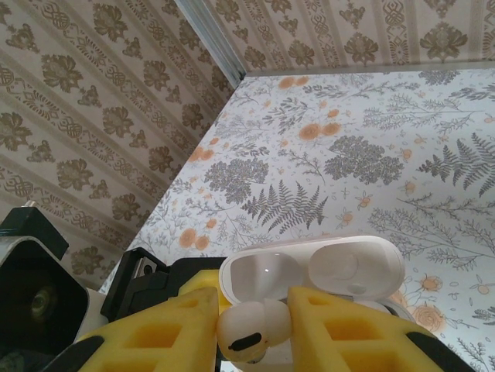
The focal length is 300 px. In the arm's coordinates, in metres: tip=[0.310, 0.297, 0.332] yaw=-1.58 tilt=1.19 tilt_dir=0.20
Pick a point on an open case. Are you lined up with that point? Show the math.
Open case: at (309, 271)
Going straight down, the gripper lands at: (253, 301)
Offset right in the image ≈ 0.017 m
Offset up in the image ≈ 0.008 m
Image right, in the arm's axes = (cos(yaw), sin(yaw)) = (cos(-1.58), sin(-1.58)) = (-0.009, -1.000)
Image up, in the arm's axes = (-sin(yaw), cos(yaw)) = (1.000, -0.009)
Move = offset right * image right + offset up * image up = 0.017 * (-0.009, -1.000) + 0.008 * (1.000, -0.009) = (0.008, -0.017) m
Goal = tip + move = (0.310, 0.297) + (0.008, -0.017) = (0.318, 0.280) m
Length of the move = sqrt(0.008^2 + (-0.017)^2) = 0.019 m
Lined up (within 0.02 m)? 0.019 < 0.02, so yes
